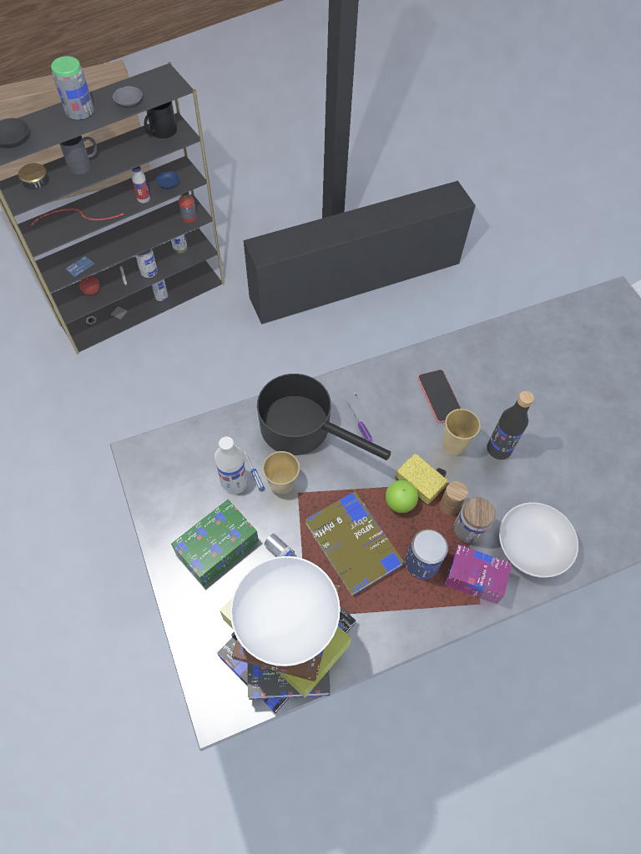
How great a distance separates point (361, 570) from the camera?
4.843ft

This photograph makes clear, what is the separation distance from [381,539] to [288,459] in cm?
27.1

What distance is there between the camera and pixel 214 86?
3525 millimetres

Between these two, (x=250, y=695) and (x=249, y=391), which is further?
(x=249, y=391)

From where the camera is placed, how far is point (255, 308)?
2.788 m

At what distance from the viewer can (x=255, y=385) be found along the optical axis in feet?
8.695

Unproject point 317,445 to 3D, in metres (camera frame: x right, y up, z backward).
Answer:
(-0.007, -0.044, -1.636)

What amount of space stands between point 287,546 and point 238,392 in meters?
1.228

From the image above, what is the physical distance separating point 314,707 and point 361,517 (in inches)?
33.82

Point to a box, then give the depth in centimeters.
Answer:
[478,574], 143.7 centimeters

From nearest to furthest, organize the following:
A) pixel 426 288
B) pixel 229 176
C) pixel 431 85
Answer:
pixel 426 288, pixel 229 176, pixel 431 85

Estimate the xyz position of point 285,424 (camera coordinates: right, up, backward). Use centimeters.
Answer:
(-8.3, 0.7, -166.9)

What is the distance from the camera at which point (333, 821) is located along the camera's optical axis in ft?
6.388

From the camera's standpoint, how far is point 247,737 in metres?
2.048

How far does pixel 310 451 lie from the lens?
5.366ft

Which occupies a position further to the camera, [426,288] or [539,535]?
[426,288]

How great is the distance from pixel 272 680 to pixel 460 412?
2.334ft

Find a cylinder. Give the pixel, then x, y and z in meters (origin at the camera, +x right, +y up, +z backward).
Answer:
[453, 498], at (0.286, -0.153, -1.495)

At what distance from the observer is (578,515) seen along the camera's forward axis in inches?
61.94
